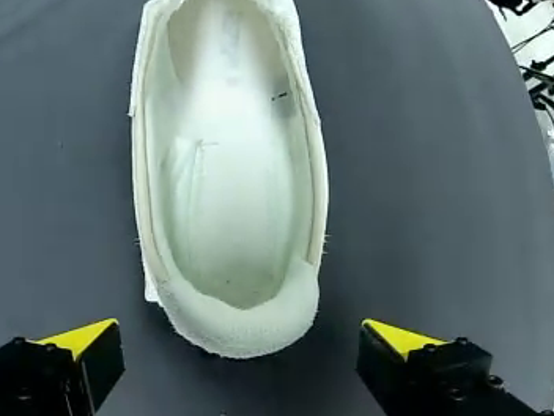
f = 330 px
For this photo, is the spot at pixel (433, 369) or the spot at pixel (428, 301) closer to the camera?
spot at pixel (433, 369)

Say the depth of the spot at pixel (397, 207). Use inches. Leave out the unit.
9.1

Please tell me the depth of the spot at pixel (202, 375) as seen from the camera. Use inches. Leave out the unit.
7.2

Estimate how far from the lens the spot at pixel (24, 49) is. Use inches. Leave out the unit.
7.5

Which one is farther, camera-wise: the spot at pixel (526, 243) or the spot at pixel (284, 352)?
spot at pixel (526, 243)

